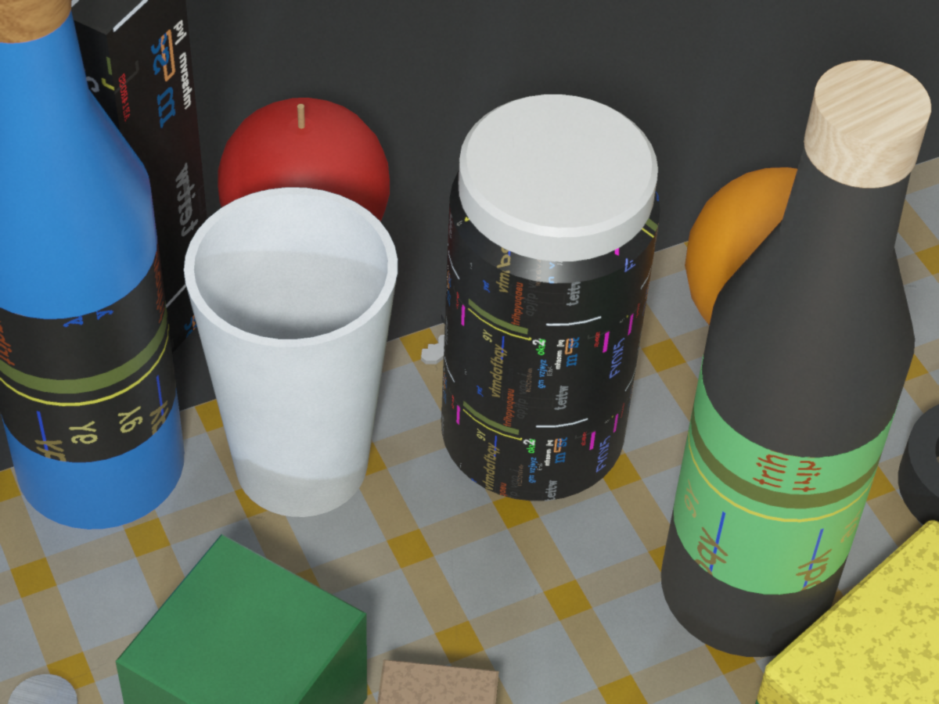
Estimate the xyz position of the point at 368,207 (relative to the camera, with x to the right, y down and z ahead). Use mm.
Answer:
(-38, -54, 756)

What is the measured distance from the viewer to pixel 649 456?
734 mm

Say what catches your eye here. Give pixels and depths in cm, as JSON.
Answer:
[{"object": "bottle", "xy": [800, 378], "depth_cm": 57.1}, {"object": "cup", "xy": [300, 385], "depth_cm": 64.0}]

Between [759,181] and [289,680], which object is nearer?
[289,680]

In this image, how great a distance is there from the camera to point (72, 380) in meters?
0.64

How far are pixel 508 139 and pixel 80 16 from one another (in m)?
0.14

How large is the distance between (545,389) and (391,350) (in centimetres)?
11.3

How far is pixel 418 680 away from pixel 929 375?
0.24 m

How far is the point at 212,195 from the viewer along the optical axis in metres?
0.81

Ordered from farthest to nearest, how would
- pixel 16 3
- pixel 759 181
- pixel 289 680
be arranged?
1. pixel 759 181
2. pixel 289 680
3. pixel 16 3

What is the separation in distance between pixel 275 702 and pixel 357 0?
15.05 inches

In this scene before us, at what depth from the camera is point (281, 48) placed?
864mm

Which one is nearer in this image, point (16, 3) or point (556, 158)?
point (16, 3)

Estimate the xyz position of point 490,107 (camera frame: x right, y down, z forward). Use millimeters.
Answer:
(9, -102, 845)

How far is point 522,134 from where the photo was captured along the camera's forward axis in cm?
63.3

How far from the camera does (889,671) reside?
2.126 ft

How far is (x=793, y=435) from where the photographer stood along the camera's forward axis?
1.922 ft

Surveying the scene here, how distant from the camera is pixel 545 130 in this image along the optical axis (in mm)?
634
